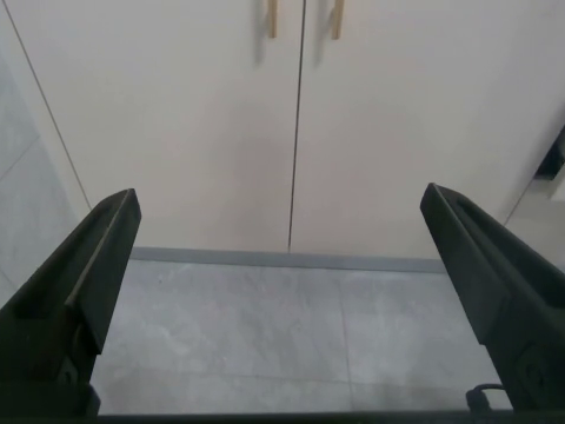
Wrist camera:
### Along the viewing direction, how far away is the spot at column 90, row 194? (Unit: metres) Reply in plain English.
Seen from the camera, the spot at column 90, row 194 lies at a depth of 0.690 meters.

### Please report the distance between the lens and the cupboard doors at column 290, row 130. (Unit: metres) Reply in plain English.
The camera depth at the cupboard doors at column 290, row 130 is 0.598 meters.

### Which sits further from the lens, the spot at column 198, row 291 or the spot at column 126, row 104? Reply in plain English.
Of the spot at column 126, row 104 and the spot at column 198, row 291, the more remote from the camera is the spot at column 198, row 291.

### Distance of the spot at column 30, row 66 from the lens? (Unit: metres) Reply in plain English.
The distance between the camera and the spot at column 30, row 66 comes out to 0.519 meters.

### For the log: distance between the cupboard doors at column 290, row 130 and the spot at column 198, row 291? (Unit: metres) Reply in plain English.
A straight line from the cupboard doors at column 290, row 130 to the spot at column 198, row 291 would be 0.450 meters long.

### Which of the spot at column 65, row 146 and the spot at column 303, row 317 is at the front, depth-wise? Reply in plain English.
Weighing the spot at column 65, row 146 against the spot at column 303, row 317 for camera distance, the nearer is the spot at column 65, row 146.

### Using depth, how far is the spot at column 30, row 66 from the spot at column 303, row 317? (Unit: metres) Reply in plain English.
As the crow flies, the spot at column 30, row 66 to the spot at column 303, row 317 is 0.671 meters.

